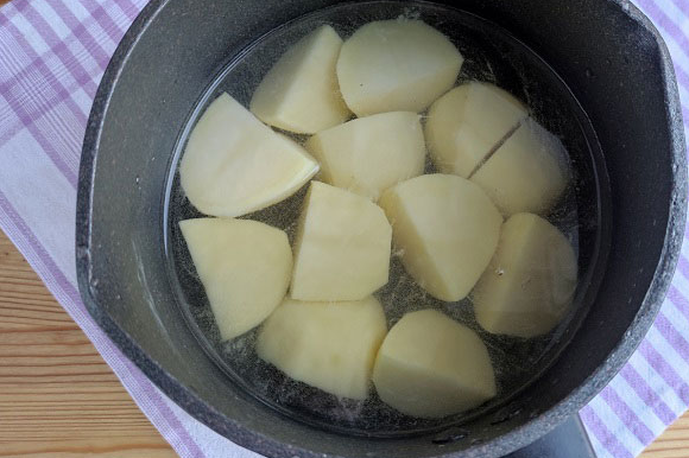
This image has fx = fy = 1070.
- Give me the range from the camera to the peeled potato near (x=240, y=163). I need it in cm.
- 37.1 cm or so.
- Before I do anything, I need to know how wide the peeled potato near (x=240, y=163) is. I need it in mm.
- It's about 46 mm across.
